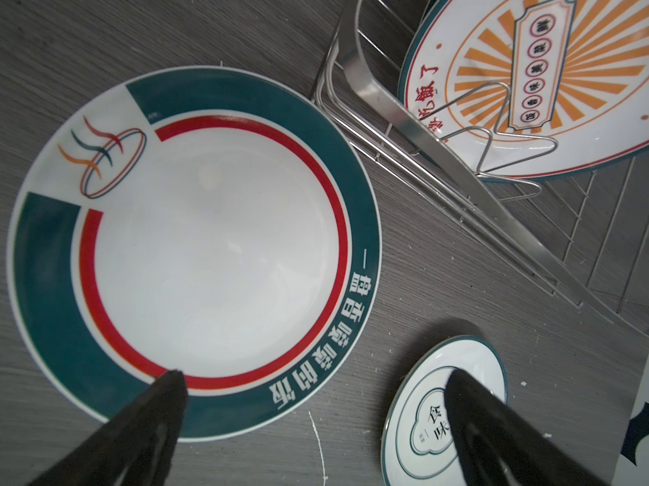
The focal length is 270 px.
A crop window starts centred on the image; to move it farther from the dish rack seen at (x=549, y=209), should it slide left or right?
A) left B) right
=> A
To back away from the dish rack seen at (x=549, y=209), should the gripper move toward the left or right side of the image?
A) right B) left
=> B
